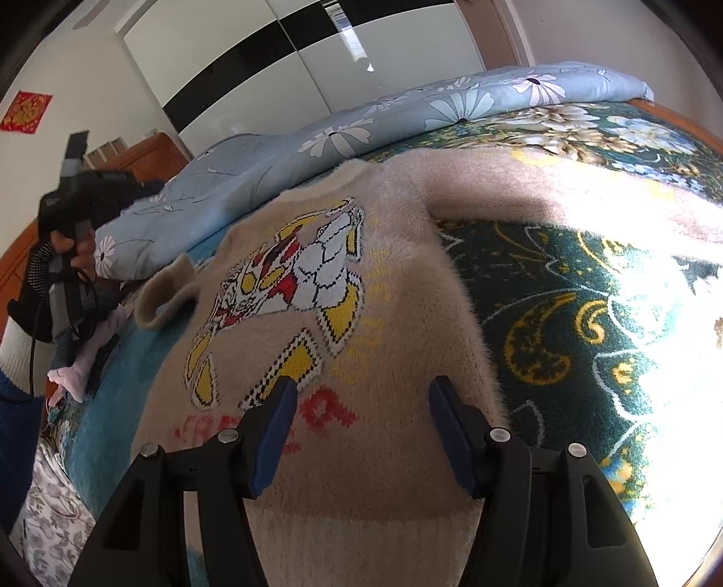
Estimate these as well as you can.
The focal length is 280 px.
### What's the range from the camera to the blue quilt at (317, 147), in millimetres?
517 millimetres

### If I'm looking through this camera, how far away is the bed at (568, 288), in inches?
5.1 inches

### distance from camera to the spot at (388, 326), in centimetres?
14.7 centimetres

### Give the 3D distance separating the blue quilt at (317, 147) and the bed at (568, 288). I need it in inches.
20.9 inches

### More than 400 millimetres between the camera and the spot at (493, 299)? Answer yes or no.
no

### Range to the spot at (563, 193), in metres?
0.166 metres

